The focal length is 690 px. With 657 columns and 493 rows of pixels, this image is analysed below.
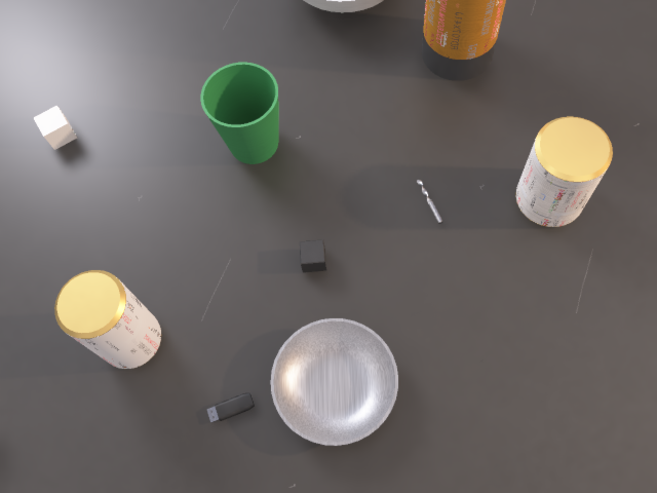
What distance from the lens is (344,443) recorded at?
0.657m

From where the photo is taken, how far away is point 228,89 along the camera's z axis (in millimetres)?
782

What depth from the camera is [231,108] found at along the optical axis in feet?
2.640

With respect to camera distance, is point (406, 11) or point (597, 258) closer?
point (597, 258)

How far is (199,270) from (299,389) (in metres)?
0.176

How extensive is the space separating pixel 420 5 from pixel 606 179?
0.326 m

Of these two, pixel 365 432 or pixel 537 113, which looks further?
pixel 537 113

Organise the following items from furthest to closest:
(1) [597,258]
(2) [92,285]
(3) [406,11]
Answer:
(3) [406,11] → (1) [597,258] → (2) [92,285]

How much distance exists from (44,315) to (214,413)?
224 millimetres

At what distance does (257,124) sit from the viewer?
73.1cm

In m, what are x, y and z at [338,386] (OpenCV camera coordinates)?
(0.010, 0.142, 0.703)

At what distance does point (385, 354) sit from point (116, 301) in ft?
0.865

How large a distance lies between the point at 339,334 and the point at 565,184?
10.55 inches

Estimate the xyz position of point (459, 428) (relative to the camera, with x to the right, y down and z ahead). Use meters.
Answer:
(0.129, 0.179, 0.683)

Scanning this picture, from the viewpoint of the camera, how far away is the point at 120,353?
676 millimetres

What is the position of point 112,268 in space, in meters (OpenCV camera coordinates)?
(-0.241, 0.025, 0.776)

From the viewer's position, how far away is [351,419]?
0.687 meters

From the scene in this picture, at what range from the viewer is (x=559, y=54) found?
2.798 ft

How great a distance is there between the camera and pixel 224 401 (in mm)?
702

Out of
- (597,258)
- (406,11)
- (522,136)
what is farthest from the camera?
(406,11)

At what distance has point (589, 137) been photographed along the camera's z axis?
26.72 inches

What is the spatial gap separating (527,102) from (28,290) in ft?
2.015
